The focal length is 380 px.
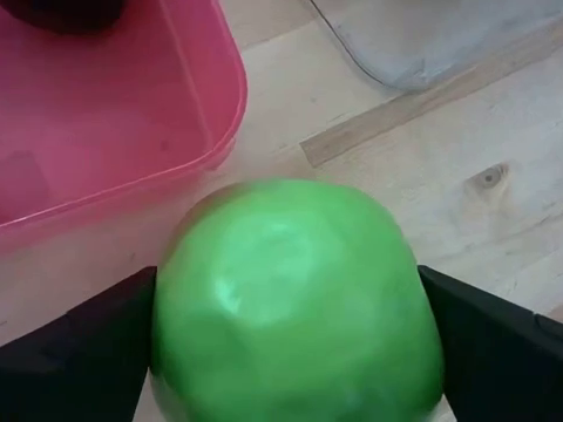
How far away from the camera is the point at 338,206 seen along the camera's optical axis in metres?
0.087

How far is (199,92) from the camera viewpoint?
149mm

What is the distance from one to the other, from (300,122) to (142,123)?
0.206 feet

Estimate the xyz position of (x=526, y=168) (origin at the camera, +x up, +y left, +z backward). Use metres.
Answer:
(0.018, -0.103, -0.168)

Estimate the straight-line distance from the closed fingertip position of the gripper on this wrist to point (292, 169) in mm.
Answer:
57

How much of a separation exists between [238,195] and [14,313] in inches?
4.29

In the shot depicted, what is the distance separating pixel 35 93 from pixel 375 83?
136mm

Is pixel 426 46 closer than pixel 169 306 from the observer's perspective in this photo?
No

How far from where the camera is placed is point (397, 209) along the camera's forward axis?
0.159 meters

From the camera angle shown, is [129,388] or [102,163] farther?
[102,163]

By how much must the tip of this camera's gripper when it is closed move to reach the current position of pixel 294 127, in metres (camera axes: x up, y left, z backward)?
(0.054, -0.003, -0.045)

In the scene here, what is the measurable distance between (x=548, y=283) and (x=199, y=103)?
0.162 m

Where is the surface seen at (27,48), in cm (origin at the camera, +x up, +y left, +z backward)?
(6.3, 9.9, -14.0)

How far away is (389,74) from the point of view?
0.162 meters

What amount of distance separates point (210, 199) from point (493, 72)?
144 millimetres

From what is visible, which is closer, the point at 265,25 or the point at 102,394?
the point at 102,394

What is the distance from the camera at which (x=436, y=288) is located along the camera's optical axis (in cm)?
9.4

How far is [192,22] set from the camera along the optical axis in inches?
5.90

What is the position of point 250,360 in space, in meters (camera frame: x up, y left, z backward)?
(-0.029, 0.006, -0.072)

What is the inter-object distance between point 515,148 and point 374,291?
12.7 centimetres

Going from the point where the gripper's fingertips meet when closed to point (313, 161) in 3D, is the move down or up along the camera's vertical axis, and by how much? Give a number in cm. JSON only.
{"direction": "up", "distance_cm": 4.0}

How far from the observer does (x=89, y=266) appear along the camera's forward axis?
0.455 feet

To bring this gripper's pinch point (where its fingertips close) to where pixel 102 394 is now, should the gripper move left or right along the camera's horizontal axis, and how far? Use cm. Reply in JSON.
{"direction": "left", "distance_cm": 3.5}

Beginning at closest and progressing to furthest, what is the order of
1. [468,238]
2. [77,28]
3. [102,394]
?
[102,394] < [77,28] < [468,238]

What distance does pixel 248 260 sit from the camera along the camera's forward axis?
0.256ft

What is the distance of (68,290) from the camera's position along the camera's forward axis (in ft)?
0.449

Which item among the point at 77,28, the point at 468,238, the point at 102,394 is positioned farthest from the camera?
the point at 468,238
